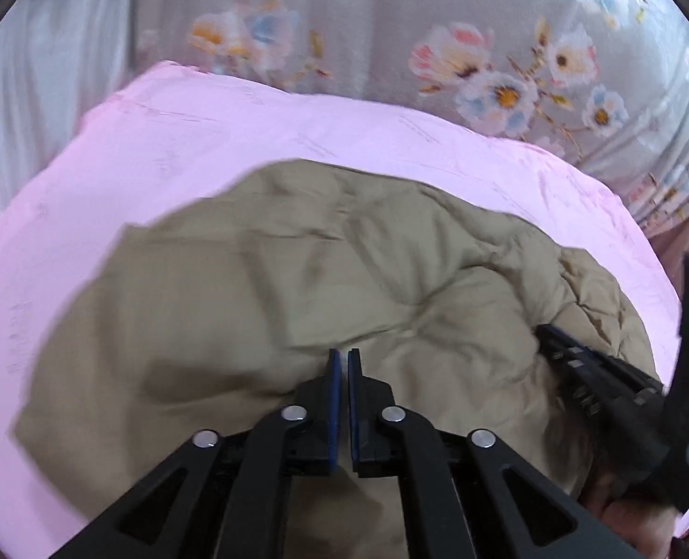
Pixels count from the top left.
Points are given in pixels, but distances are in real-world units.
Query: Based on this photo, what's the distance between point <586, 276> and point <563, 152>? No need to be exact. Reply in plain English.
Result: Taking depth into account, point <586, 276> and point <563, 152> are 65 cm apart.
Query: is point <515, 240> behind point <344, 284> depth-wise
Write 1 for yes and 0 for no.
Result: 1
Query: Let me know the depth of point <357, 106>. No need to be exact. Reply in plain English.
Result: Along the camera's viewing axis, point <357, 106> is 56 cm out.
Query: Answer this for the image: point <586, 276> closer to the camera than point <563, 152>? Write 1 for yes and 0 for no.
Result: 1
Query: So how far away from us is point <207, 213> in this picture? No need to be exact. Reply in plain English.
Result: The depth of point <207, 213> is 17 cm.
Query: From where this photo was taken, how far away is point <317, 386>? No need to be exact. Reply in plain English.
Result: Point <317, 386> sits 9 cm from the camera.
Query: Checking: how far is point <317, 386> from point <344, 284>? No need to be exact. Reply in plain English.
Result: The direct distance between point <317, 386> and point <344, 284> works out to 7 cm.
